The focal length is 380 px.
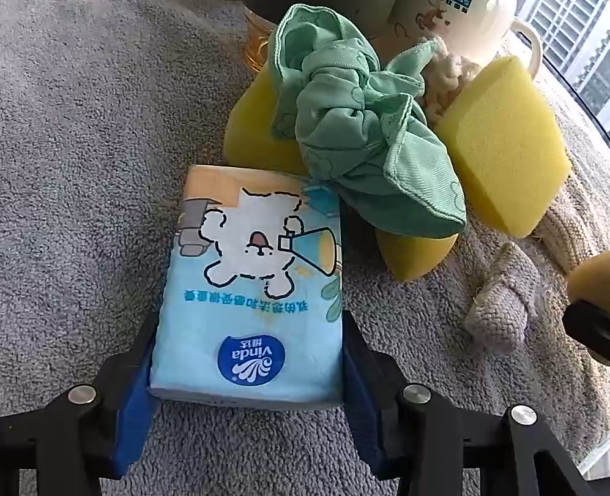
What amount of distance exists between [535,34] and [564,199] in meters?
0.118

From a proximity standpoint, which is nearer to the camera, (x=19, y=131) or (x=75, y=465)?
(x=75, y=465)

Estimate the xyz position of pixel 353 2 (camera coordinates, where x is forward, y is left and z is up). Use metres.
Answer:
(0.153, -0.028, 0.116)

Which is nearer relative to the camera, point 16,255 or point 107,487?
point 107,487

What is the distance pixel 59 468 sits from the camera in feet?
0.162

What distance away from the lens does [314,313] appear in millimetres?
104

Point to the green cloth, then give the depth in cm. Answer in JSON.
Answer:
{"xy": [364, 140], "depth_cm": 11.0}

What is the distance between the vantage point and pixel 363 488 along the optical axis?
11.3 centimetres

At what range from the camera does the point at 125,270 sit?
128mm

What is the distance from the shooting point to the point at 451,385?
0.141 m

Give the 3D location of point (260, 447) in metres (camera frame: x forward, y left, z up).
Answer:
(0.112, 0.013, -0.066)

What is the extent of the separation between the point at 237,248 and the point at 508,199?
0.117 m

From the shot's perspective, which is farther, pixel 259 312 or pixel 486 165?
pixel 486 165

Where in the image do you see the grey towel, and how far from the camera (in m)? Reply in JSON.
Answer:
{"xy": [6, 177], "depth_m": 0.131}

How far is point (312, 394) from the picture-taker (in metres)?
0.094

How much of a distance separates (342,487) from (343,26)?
6.69 inches

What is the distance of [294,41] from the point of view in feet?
0.421

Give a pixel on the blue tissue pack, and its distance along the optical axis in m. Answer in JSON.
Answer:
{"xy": [254, 287], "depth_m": 0.103}

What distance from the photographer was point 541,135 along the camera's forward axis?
14.5 cm

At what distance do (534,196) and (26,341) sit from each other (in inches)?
8.40
